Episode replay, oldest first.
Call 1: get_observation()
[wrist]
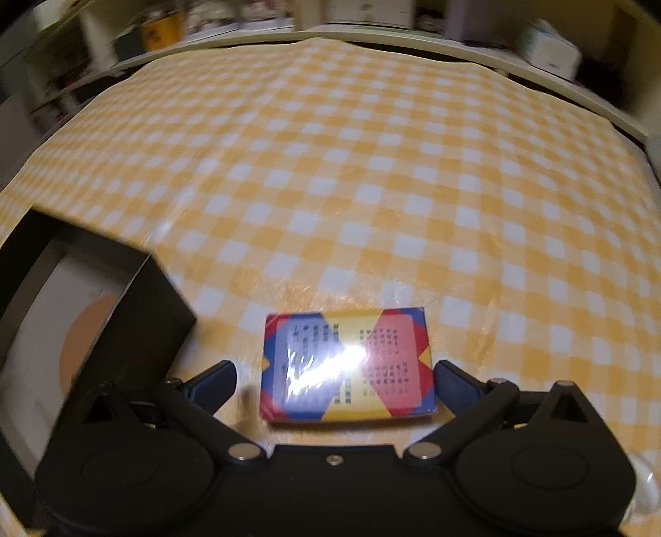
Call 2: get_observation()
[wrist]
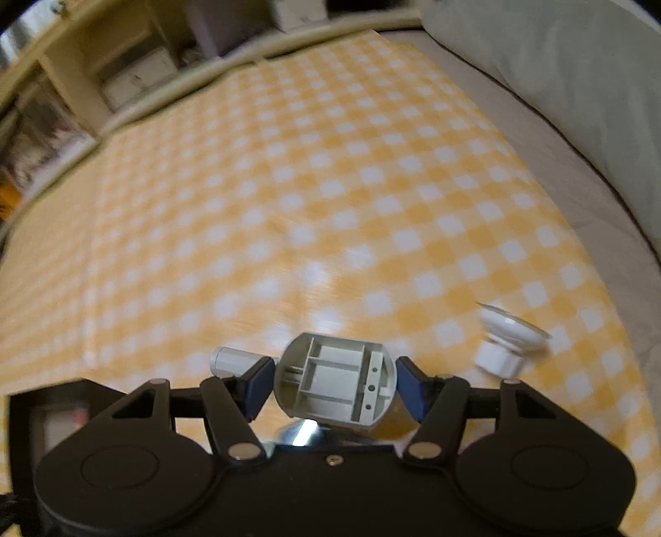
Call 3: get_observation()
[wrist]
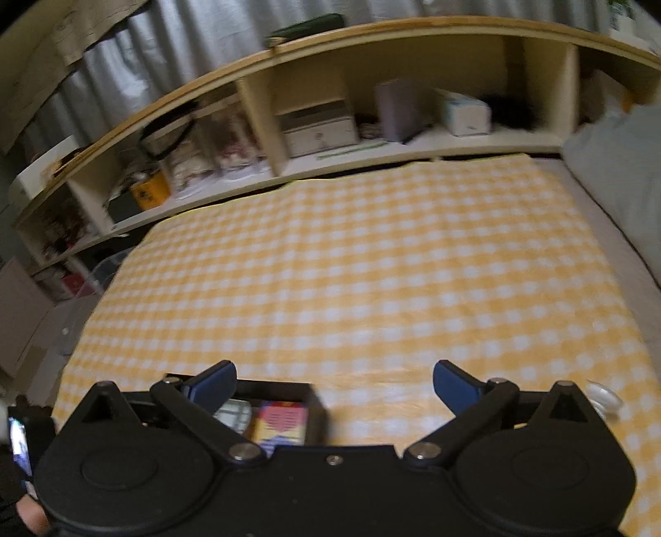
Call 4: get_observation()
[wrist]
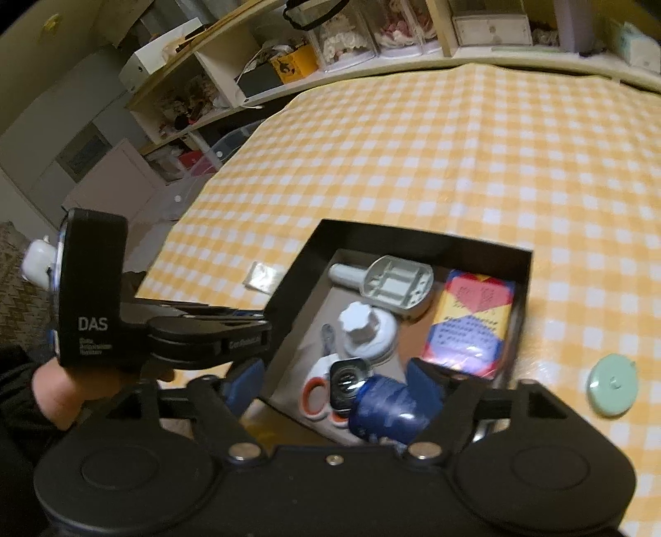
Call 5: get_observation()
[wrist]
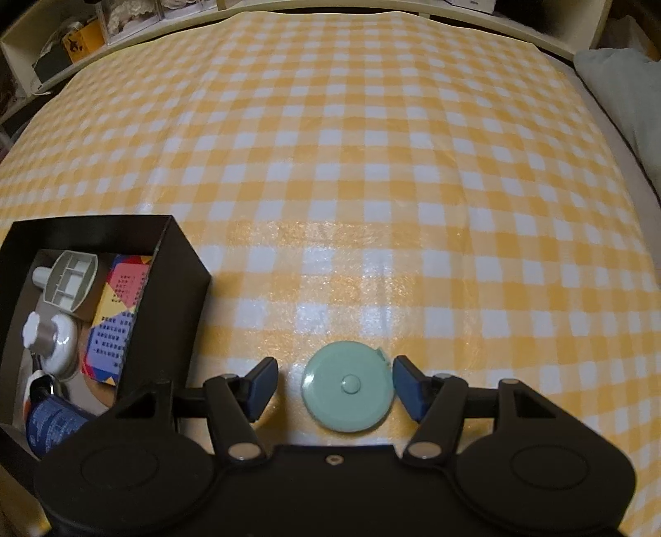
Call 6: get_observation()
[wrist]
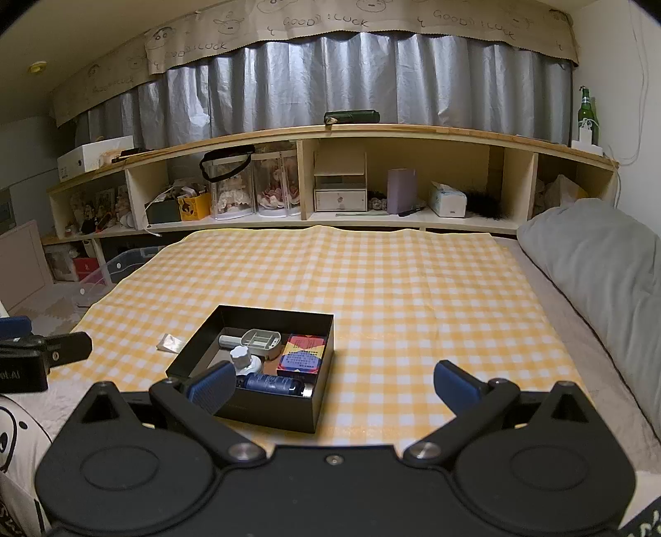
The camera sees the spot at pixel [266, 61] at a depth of 91.3 cm.
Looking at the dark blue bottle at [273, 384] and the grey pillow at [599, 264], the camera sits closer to the dark blue bottle.
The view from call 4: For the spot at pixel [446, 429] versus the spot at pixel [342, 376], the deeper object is the spot at pixel [342, 376].
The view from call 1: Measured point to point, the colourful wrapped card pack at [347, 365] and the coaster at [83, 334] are 19.4 cm apart.
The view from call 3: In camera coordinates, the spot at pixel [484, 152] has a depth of 55.7 cm.
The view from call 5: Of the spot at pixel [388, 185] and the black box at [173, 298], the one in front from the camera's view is the black box at [173, 298].
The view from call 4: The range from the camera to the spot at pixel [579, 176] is 26.1 cm.
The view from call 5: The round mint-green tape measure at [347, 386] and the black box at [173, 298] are 10.6 cm apart.
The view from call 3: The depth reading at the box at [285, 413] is 30.4 cm.
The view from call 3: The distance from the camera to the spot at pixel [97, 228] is 80.5 cm.
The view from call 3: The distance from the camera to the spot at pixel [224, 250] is 55.5 cm.
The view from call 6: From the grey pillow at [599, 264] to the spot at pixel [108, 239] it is 172.0 cm.
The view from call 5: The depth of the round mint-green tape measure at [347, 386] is 15.4 cm.
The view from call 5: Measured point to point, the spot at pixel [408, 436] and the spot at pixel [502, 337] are 8.4 cm apart.
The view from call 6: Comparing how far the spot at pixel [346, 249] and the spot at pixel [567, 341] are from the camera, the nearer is the spot at pixel [567, 341].
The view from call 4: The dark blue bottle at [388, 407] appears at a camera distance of 18.6 cm.
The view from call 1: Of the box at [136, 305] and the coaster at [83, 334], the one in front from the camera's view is the box.
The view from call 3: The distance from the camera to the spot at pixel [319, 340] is 38.8 cm.
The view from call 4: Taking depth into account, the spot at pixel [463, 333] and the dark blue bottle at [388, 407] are 8.2 cm apart.
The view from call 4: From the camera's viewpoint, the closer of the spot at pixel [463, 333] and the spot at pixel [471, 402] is the spot at pixel [471, 402].
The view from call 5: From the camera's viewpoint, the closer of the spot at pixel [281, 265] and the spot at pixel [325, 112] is the spot at pixel [281, 265].
